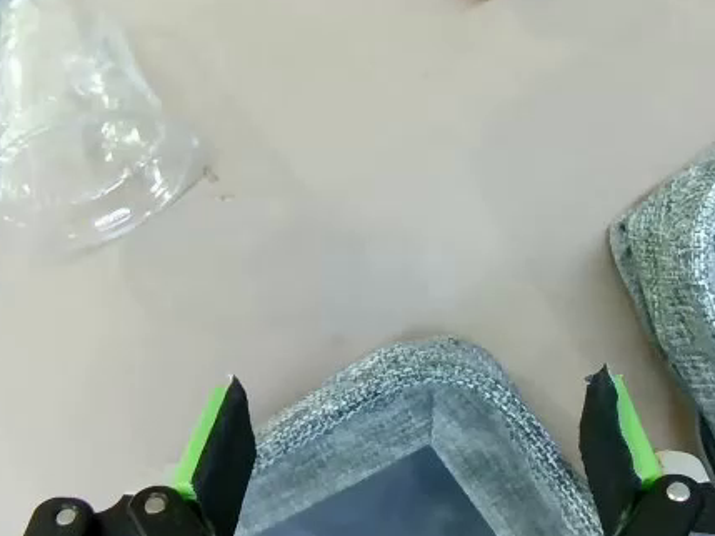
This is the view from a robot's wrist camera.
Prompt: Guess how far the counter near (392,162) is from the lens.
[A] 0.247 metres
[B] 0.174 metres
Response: [A]

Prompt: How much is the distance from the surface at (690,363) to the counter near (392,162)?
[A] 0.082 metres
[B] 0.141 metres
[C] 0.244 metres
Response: [B]

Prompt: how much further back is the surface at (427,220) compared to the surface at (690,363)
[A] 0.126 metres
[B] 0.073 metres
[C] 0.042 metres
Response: [B]

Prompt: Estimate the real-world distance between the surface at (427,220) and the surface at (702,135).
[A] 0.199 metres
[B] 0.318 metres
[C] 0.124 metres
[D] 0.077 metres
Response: [C]

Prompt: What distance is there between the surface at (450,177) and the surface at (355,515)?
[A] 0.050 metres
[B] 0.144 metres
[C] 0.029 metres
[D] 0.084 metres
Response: [B]

